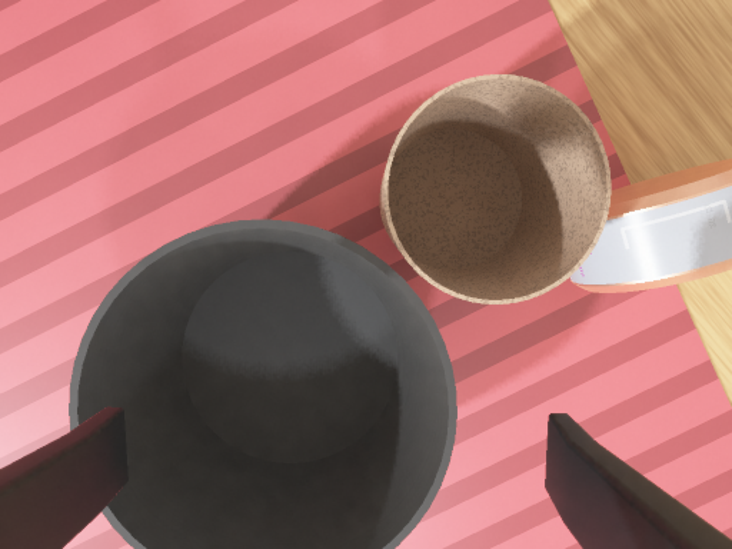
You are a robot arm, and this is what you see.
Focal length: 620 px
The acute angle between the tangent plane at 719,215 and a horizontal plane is 0°.
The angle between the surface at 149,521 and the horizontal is 87°.
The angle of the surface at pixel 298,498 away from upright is 11°.
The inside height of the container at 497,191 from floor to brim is 9.5 centimetres.
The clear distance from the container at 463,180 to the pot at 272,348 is 0.5 centimetres.
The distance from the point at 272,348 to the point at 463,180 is 12.4 centimetres.
